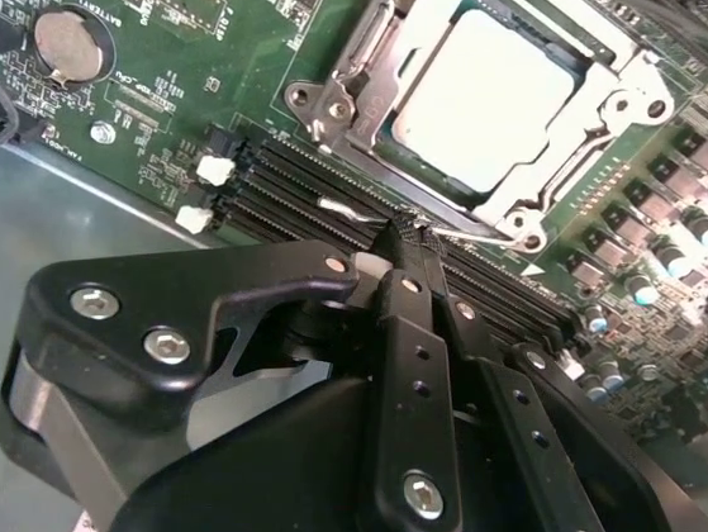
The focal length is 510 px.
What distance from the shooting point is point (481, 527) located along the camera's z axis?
6.8 cm

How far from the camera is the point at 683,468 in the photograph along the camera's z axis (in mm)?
201

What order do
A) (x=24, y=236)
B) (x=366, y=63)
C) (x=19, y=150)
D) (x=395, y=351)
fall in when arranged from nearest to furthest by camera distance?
(x=395, y=351)
(x=366, y=63)
(x=19, y=150)
(x=24, y=236)

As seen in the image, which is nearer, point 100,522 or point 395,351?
point 100,522

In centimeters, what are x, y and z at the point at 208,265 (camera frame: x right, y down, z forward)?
(-2.6, 0.0, 9.0)

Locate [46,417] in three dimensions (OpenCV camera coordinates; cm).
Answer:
(-4.3, 2.1, 7.1)

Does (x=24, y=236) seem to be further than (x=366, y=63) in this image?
Yes

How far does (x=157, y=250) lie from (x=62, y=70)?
0.062 meters

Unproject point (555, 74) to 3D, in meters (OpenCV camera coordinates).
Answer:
(0.057, -0.054, 0.140)

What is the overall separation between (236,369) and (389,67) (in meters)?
0.095

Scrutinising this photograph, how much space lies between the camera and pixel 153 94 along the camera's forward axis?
0.538ft

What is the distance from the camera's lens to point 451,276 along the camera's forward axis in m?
0.186

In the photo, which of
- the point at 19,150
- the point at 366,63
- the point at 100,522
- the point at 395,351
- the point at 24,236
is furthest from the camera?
the point at 24,236

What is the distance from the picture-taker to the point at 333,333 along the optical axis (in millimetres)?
111

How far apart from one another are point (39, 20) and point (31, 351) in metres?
0.126

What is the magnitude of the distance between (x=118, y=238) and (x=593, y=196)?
0.548ft

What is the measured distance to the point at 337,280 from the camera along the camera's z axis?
0.350ft

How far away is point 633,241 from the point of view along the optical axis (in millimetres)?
166

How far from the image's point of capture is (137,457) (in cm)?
6.4

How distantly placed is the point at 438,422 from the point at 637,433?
19.7 centimetres

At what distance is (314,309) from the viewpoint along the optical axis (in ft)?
0.351

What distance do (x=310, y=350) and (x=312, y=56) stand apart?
0.301 feet

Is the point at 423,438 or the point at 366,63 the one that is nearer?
the point at 423,438
